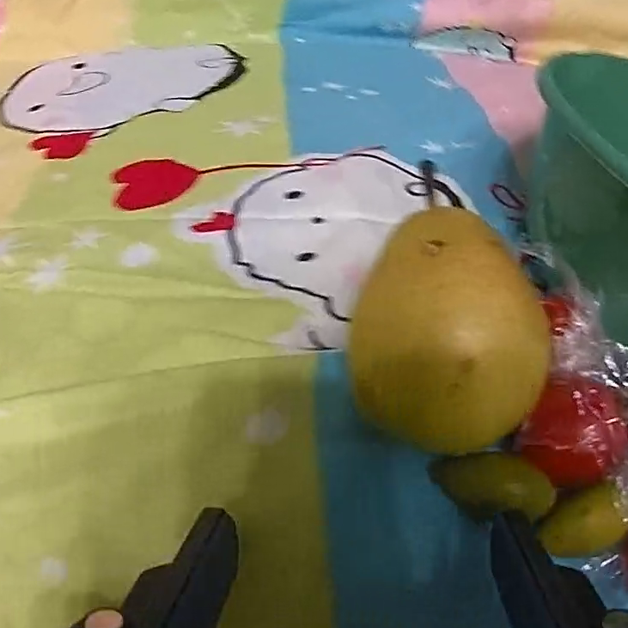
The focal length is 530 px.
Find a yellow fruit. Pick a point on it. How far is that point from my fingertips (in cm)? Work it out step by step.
Where the fingertips would meet: pixel (371, 523), depth ≈ 13.1 cm
Yellow fruit: pixel (448, 350), depth ≈ 11.4 cm
Ahead = object depth - fingertip depth = 11.4 - 13.1 = -1.7 cm
Right of the fingertips ≈ 1.7 cm
Down from the fingertips ≈ -4.3 cm
Total distance = √(ahead² + right² + down²) = √((-1.7)² + 1.7² + (-4.3)²) = 4.9 cm
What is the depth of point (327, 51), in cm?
33.0
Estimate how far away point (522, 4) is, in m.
0.36
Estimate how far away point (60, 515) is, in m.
0.12
